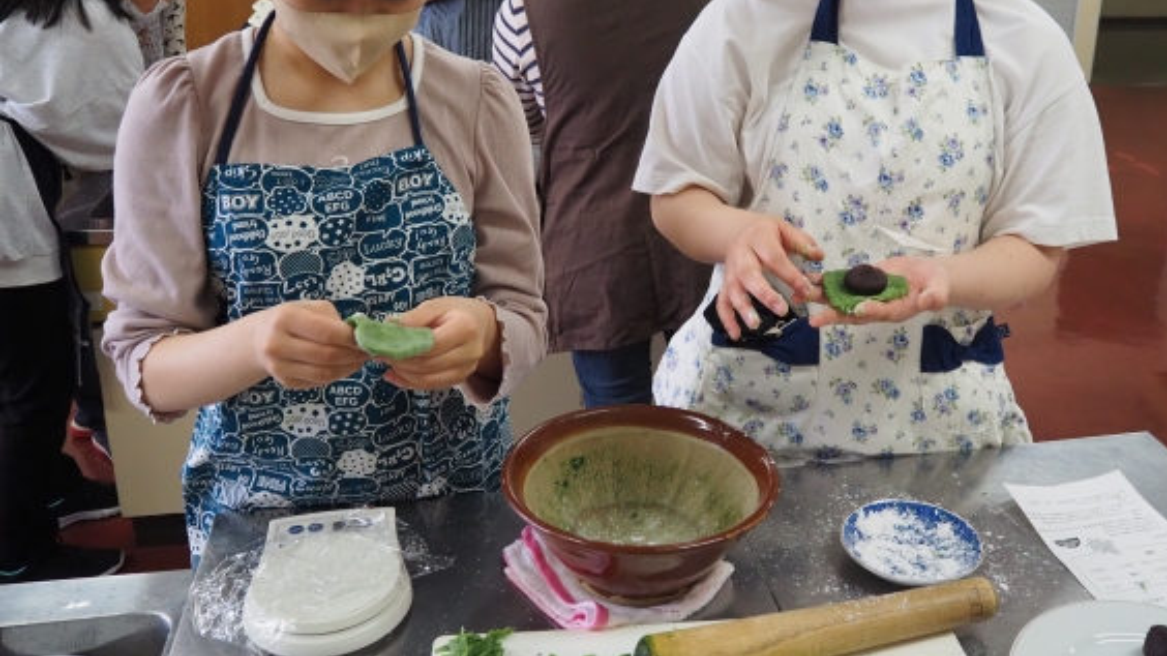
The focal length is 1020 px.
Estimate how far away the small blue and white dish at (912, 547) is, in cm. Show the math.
Opposite edges: (840, 541), (982, 541)
Actual size ≈ 18.1 cm
Size in pixels = 982 − 840 = 142 px
Depth = focal length × actual size / size in pixels = 1020 × 18.1 / 142 = 130.0 cm
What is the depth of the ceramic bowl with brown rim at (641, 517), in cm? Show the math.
Opposite edges: (502, 491), (779, 491)
Actual size ≈ 35.2 cm
Size in pixels = 779 − 502 = 277 px
Depth = focal length × actual size / size in pixels = 1020 × 35.2 / 277 = 129.6 cm
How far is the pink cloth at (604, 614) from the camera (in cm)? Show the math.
Opposite edges: (504, 550), (724, 587)
Actual size ≈ 25.9 cm
Size in pixels = √((724 − 504)² + (587 − 550)²) = 223 px
Depth = focal length × actual size / size in pixels = 1020 × 25.9 / 223 = 118.5 cm
